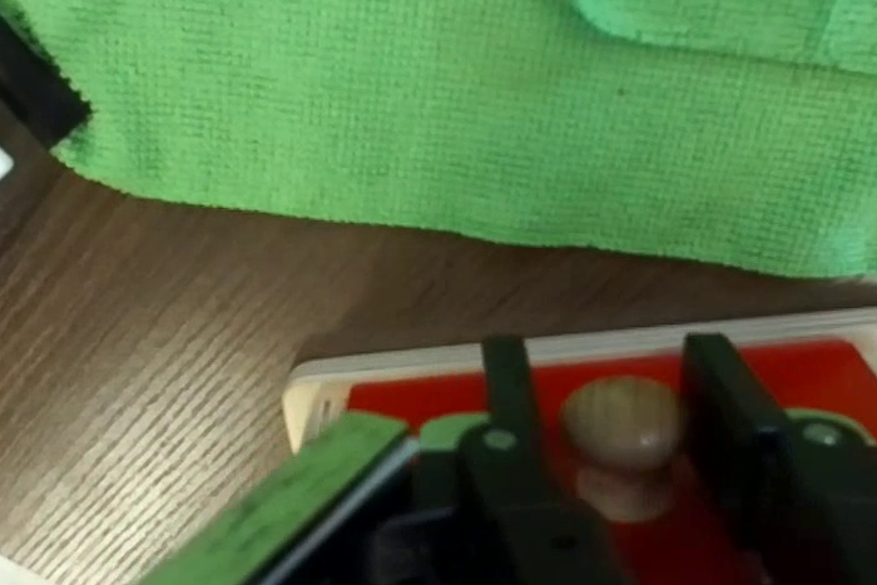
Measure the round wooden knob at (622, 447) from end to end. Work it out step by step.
Actual size: about 2.6 cm
Opposite edges: (622, 376), (622, 521)
Apparent size = 521 - 376 = 145 px
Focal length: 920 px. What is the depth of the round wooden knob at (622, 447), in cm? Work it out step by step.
Depth = focal length * actual size / apparent size = 920 * 2.6 / 145 = 16.5 cm
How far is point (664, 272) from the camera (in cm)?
21.1
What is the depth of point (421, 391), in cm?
20.2
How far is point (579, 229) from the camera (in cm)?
20.3
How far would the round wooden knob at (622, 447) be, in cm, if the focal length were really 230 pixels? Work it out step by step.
Depth = focal length * actual size / apparent size = 230 * 2.6 / 145 = 4.1 cm
